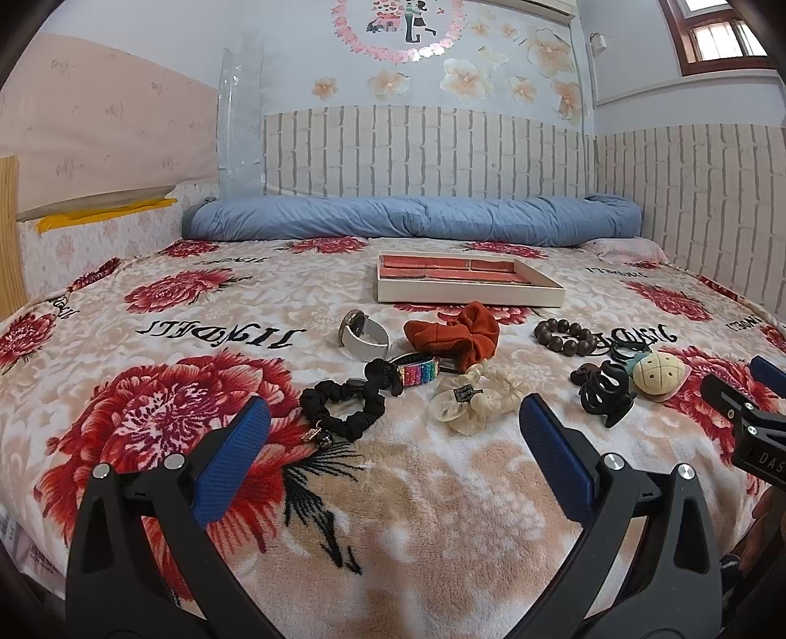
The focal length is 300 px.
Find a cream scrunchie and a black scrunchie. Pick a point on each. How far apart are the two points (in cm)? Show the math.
Cream scrunchie: pixel (500, 391), depth ≈ 23.5 cm
Black scrunchie: pixel (325, 391), depth ≈ 23.6 cm
Difference across the image ≈ 14.3 cm
Depth difference = 23.6 - 23.5 = 0.1 cm
Total distance = √(difference across the image² + depth difference²) = √(14.3² + 0.1²) = 14.3 cm
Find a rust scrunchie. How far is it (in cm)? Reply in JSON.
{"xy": [467, 338], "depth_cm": 28.2}
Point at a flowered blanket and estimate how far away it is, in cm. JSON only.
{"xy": [418, 529], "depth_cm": 12.9}
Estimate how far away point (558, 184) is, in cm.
138.2
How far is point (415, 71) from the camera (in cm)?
116.9
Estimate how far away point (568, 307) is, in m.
0.480
